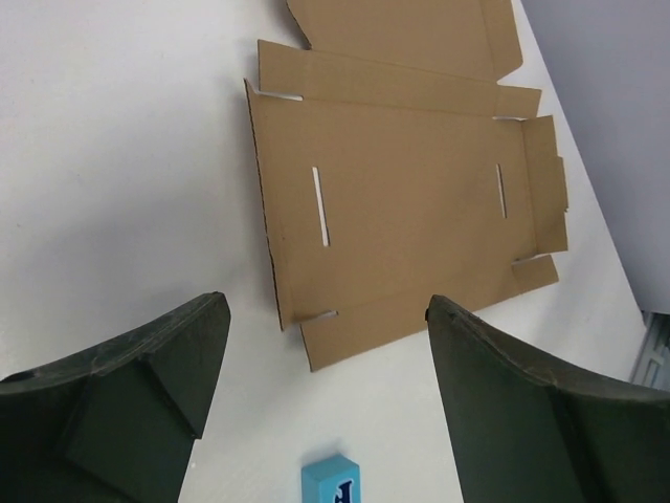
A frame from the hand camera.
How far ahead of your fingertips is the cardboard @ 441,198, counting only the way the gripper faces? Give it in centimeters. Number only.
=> 15.2
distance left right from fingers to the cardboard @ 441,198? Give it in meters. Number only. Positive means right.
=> +0.081
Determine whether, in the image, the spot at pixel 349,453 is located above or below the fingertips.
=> below
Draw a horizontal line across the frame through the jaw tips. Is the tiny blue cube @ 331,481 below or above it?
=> below
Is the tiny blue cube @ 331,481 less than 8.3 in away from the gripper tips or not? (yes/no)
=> yes
